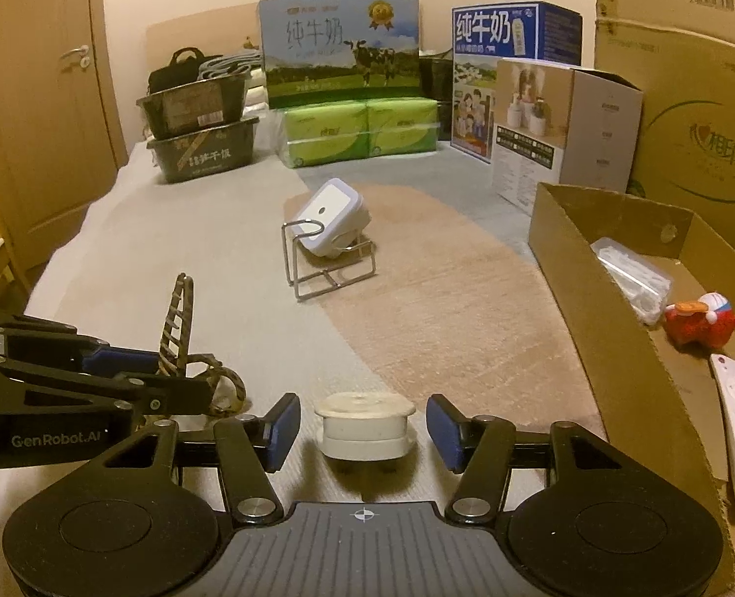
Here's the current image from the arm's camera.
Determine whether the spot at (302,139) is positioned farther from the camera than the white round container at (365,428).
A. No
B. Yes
B. Yes
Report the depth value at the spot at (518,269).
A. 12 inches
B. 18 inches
A. 12 inches
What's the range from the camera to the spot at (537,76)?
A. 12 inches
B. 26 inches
A. 12 inches
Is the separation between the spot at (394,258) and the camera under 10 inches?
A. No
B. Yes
A. No
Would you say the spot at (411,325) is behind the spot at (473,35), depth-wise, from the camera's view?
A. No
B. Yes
A. No
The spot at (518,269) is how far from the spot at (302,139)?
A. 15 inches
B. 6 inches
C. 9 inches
A. 15 inches
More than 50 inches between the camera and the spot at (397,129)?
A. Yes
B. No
B. No
